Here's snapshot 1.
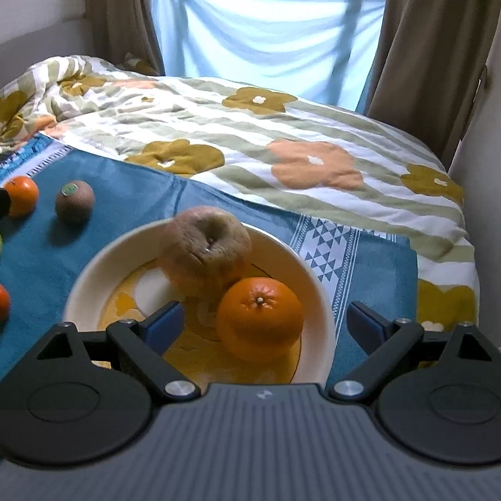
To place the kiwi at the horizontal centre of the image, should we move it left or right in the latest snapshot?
Right.

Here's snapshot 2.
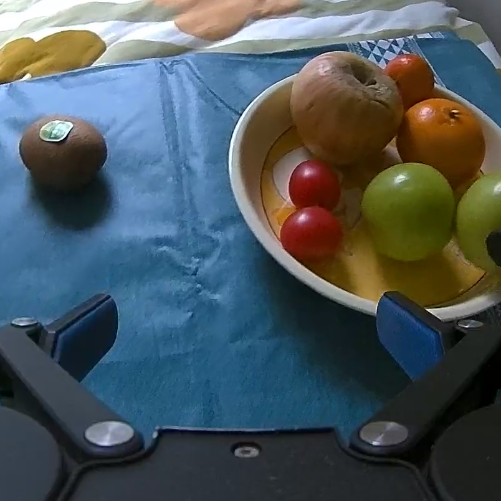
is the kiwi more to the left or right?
Left.

